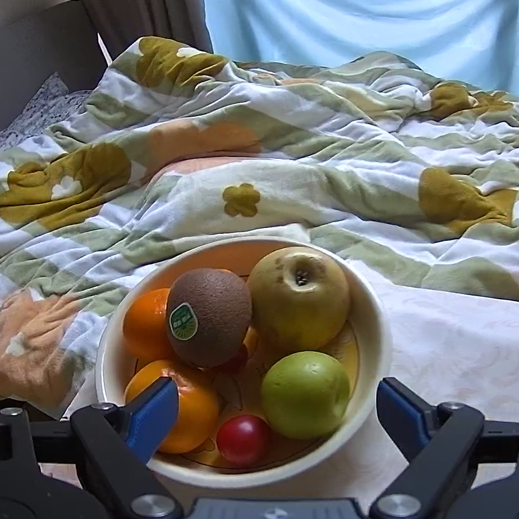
For the green apple seen at [307, 387] to have a smaller x coordinate than the kiwi seen at [207, 306], which way must the x-axis increase across the image: left or right?
Answer:
Left.
If pixel rows were numbered from the bottom of the photo upward, which of the green apple seen at [307, 387] or the kiwi seen at [207, 306] would sit on a higher-numbered row?
Answer:
The kiwi.
Sweeping your gaze from the left side of the picture, which of the kiwi seen at [207, 306] or the green apple seen at [307, 387] would you notice earlier?
Answer:
The kiwi.
